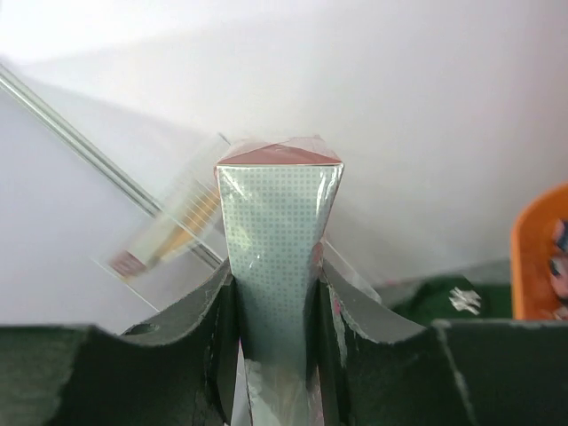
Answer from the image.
How distant is the surface at (191, 340) from the surface at (407, 243)? I need it in cm. Answer: 66.4 cm
Report the depth value at the surface at (407, 243). I need it in cm. Answer: 67.3 cm
Report the depth value at the surface at (89, 61). I need it in cm. Answer: 67.1 cm
Say the depth of the surface at (109, 293). I need it in cm. Answer: 77.7 cm
What's the range from the camera to the surface at (351, 107)? I need it in cm. Answer: 52.9 cm
Along the camera's optical axis, how much farther is the surface at (382, 295) than the surface at (191, 340)? I need it in cm. Answer: 69.0 cm
